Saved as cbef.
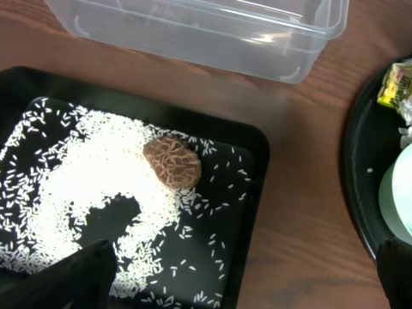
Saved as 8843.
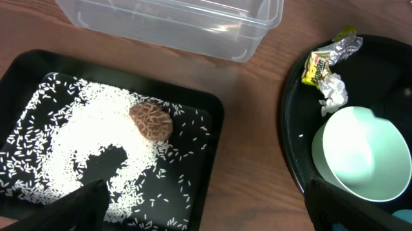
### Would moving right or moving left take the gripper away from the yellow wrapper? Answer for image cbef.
left

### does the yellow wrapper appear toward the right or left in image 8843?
right

